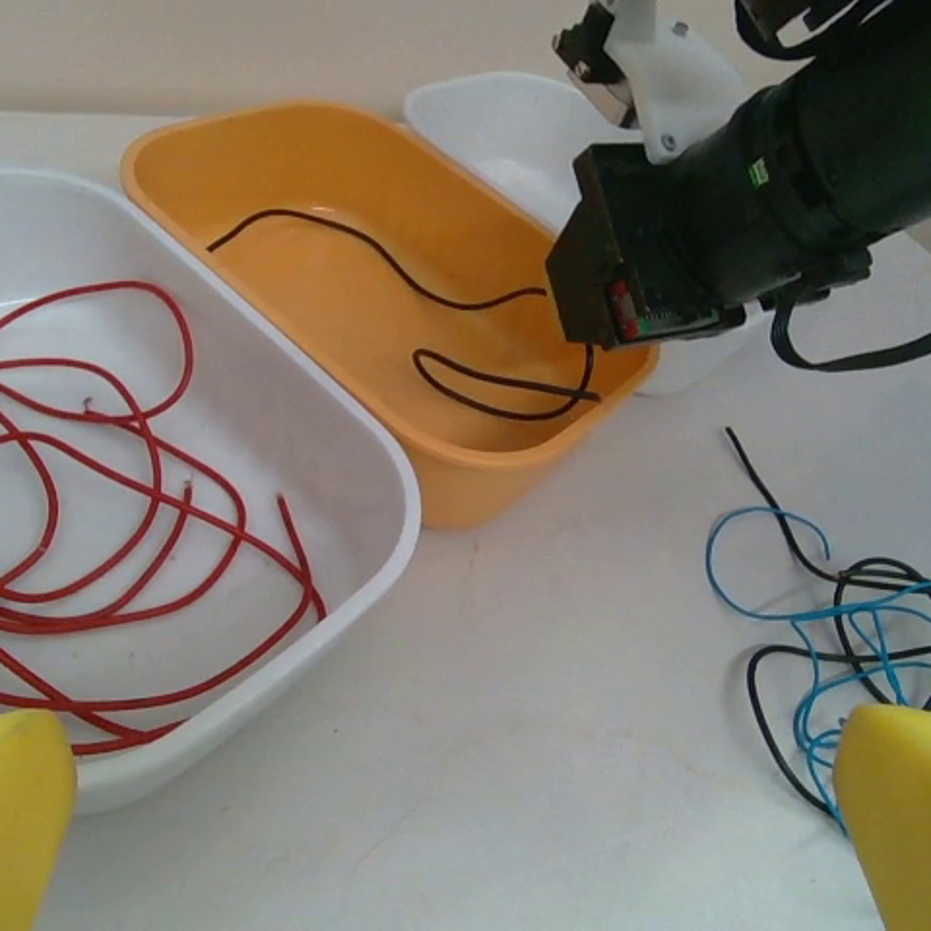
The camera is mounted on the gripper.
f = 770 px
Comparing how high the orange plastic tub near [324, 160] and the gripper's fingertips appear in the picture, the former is higher.
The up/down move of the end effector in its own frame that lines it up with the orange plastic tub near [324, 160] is 4.1 centimetres up.
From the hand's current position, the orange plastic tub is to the left.
